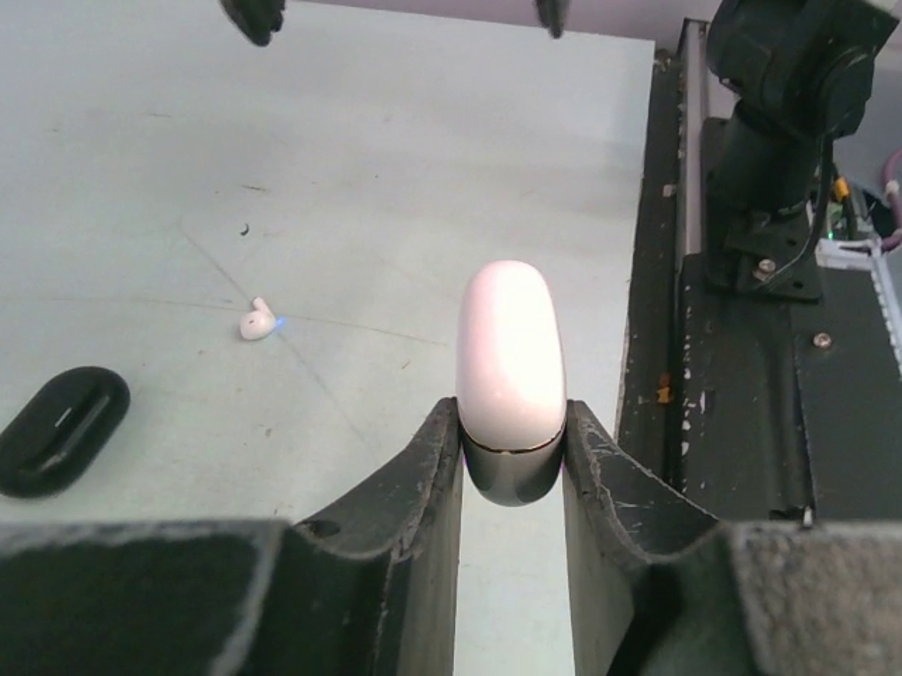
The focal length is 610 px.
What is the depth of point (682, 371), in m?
0.33
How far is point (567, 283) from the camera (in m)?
0.37
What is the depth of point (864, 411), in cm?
31.2
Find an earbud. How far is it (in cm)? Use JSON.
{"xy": [258, 323], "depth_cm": 33.2}
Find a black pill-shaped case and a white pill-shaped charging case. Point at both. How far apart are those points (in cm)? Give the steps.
Black pill-shaped case: pixel (45, 447), depth ≈ 26.2 cm
White pill-shaped charging case: pixel (510, 380), depth ≈ 11.6 cm
Gap across the image ≈ 21.2 cm
Depth gap = 26.2 − 11.6 = 14.6 cm
Distance = √(gap across the image² + depth gap²) = √(21.2² + 14.6²) = 25.7 cm
